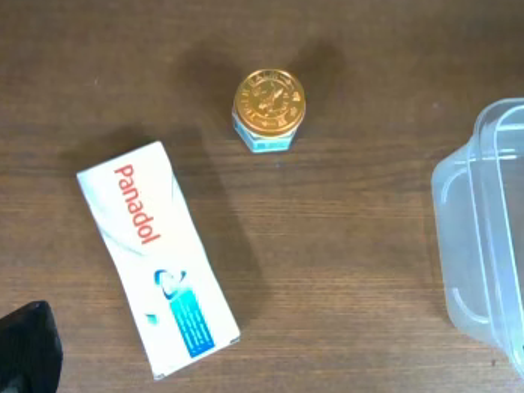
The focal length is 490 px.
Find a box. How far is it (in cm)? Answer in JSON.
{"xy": [133, 190], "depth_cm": 27.5}
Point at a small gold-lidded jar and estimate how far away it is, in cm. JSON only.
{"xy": [270, 97], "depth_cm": 27.4}
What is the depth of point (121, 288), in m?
0.291
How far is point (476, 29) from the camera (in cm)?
35.7
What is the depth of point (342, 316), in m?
0.300
